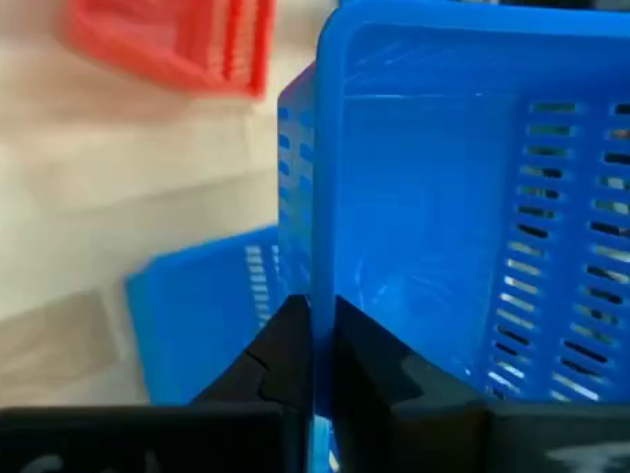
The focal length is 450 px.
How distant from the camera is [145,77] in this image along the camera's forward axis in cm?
27.0

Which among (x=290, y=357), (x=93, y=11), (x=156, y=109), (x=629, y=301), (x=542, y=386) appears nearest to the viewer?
(x=290, y=357)

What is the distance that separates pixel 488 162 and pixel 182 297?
7.79 inches

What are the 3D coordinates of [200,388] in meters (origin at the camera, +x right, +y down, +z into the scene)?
(-0.078, 0.103, 0.295)

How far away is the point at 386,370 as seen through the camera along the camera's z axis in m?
0.069

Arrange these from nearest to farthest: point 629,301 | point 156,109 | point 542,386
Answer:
point 629,301, point 542,386, point 156,109

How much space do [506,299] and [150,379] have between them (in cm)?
20.6

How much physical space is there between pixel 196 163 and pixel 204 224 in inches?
1.66

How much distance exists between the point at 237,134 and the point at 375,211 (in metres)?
0.183

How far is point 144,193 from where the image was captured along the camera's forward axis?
0.270m

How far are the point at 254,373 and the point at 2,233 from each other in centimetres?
20.8

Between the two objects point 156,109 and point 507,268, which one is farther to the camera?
point 156,109

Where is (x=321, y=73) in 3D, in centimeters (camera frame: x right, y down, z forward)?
(0.1, -2.7, 7.5)

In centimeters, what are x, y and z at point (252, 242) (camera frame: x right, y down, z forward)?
(-4.2, 0.4, 29.4)

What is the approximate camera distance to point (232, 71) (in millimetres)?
297

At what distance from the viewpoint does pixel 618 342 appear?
0.176 meters

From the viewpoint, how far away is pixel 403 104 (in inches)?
6.81

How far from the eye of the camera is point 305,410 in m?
0.064

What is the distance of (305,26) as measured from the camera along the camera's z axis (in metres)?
0.388

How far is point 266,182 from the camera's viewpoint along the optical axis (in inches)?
13.84

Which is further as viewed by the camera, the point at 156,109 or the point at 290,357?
the point at 156,109

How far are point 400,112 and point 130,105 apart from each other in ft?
0.571
